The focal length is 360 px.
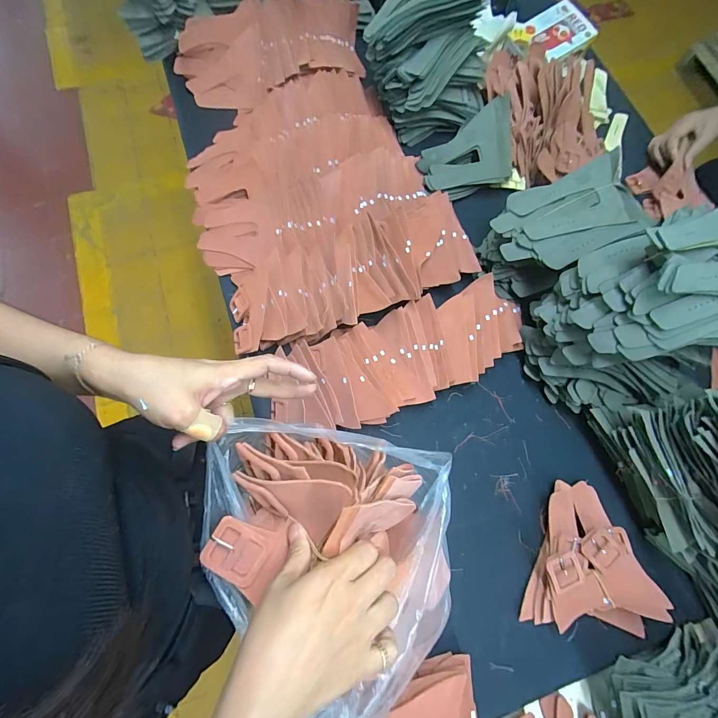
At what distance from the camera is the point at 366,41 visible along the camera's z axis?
66.8 centimetres

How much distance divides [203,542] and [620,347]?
511 mm

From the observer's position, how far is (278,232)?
0.637 metres

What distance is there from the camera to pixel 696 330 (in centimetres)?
41.0

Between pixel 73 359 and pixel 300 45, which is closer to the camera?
pixel 73 359

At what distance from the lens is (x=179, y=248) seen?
1623mm

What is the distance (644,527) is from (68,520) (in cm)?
69.6

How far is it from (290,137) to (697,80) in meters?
2.295

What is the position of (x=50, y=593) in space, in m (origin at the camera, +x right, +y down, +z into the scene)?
(-0.148, 0.113, 0.172)

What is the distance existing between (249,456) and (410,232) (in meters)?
0.459

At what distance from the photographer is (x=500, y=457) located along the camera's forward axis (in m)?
0.578

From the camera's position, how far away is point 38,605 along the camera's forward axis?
16.6 centimetres

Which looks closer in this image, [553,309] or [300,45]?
[553,309]

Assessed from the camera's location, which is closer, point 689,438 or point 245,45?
point 689,438

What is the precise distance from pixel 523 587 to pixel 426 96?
0.868m

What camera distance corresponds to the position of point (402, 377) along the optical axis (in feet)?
1.914

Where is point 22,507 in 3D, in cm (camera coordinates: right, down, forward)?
(-17.0, 7.5, 18.1)

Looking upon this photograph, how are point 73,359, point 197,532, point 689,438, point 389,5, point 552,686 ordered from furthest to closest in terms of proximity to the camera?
point 389,5, point 552,686, point 689,438, point 197,532, point 73,359

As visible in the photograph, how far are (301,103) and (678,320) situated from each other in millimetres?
740

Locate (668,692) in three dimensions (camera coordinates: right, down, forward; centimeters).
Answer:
(37.6, 40.5, 43.4)

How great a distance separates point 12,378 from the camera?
0.731ft

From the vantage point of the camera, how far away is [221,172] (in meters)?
0.711

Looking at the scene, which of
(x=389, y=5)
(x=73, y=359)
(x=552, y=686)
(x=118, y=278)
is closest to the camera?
(x=73, y=359)
